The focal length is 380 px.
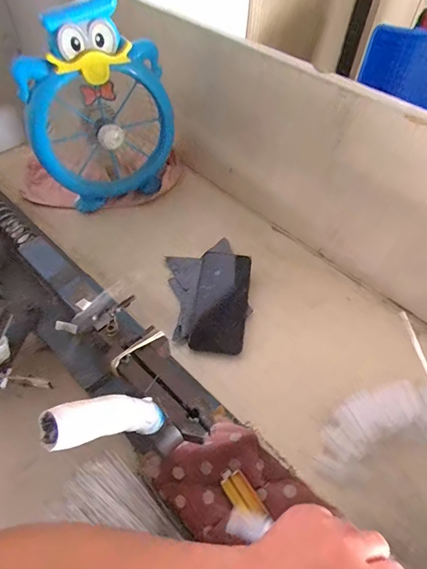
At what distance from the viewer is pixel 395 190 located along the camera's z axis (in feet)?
1.624

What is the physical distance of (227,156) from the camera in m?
0.671

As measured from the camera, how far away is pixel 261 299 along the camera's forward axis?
1.913 feet

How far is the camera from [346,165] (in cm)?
52.6

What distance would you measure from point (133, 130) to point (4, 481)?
1.867 feet

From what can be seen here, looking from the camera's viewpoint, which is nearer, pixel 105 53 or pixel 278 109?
pixel 105 53

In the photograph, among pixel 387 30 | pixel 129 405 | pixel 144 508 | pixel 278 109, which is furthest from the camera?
pixel 387 30

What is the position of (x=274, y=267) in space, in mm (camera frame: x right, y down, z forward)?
(101, -28, 623)

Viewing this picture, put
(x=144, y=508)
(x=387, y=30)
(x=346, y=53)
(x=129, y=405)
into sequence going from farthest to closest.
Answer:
1. (x=346, y=53)
2. (x=387, y=30)
3. (x=144, y=508)
4. (x=129, y=405)

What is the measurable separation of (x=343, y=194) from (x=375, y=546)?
43.6 cm

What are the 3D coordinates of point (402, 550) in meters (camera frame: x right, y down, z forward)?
(0.202, 0.284, 0.400)

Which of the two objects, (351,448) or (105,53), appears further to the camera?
(105,53)

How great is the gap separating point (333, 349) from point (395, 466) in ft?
0.548

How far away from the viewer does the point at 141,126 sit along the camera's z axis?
68.7 cm

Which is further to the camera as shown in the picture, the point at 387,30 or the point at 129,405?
the point at 387,30

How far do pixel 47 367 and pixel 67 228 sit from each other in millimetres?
263

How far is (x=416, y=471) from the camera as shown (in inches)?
16.88

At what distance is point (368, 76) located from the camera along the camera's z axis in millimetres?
1593

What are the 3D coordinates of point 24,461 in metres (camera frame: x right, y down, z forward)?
(-0.228, 0.215, 0.467)

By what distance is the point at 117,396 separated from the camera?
27.2cm

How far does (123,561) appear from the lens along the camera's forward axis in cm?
26.1

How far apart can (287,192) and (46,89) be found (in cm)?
38.5

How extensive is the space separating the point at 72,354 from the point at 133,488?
0.270 meters
